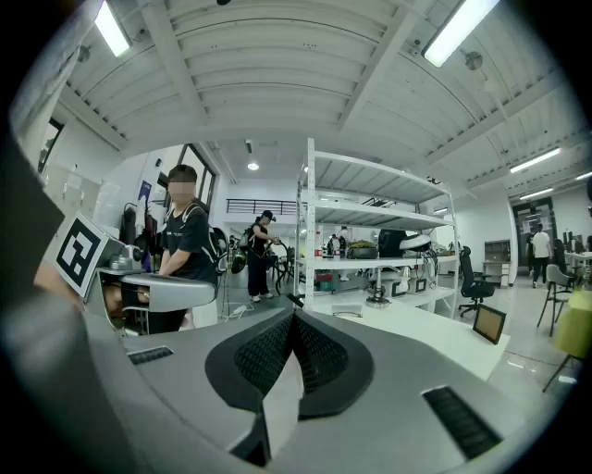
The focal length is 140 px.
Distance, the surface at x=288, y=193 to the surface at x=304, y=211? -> Approximately 567.0 centimeters
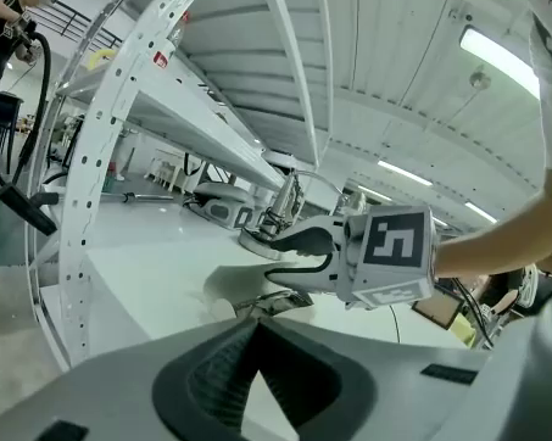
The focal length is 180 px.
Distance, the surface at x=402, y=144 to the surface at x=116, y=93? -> Approximately 414.5 centimeters
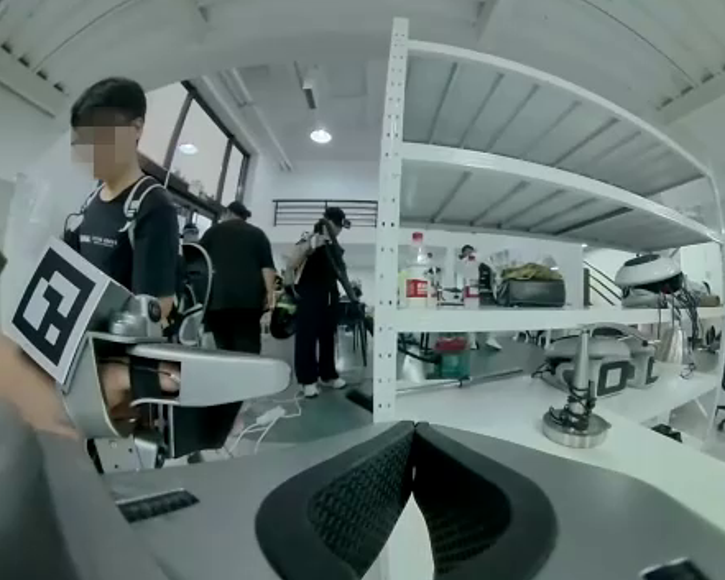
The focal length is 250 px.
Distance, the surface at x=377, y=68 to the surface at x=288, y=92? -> Approximately 175.1 centimeters
